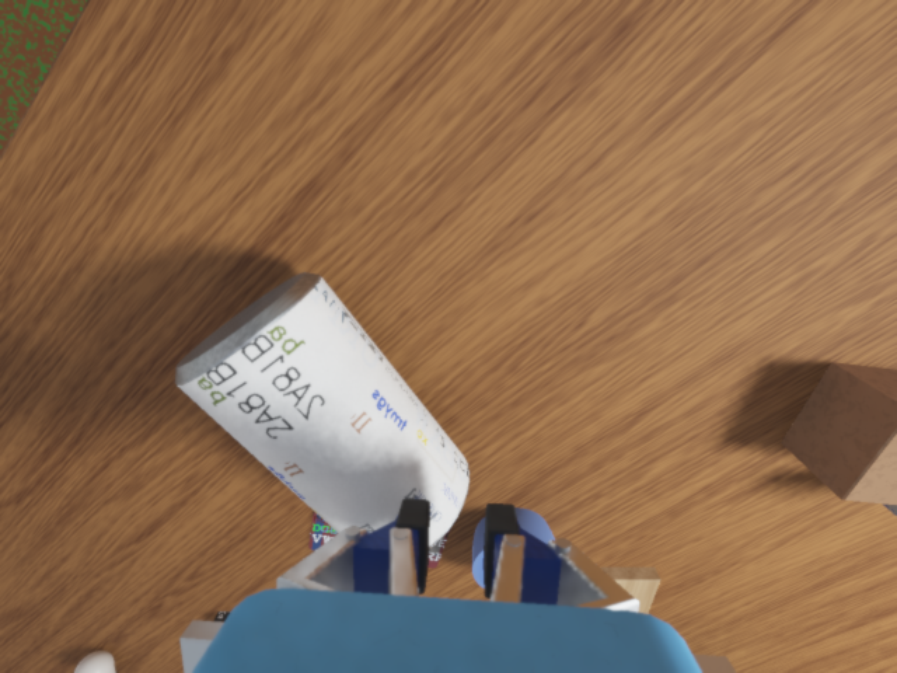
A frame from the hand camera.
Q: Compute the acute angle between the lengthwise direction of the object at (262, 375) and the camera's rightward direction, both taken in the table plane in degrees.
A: 58
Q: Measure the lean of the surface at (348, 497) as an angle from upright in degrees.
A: 86
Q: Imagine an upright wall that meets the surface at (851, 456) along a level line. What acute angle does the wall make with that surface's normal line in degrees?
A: 90
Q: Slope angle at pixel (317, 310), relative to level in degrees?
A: 72
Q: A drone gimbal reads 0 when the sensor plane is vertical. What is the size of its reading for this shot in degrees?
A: 63
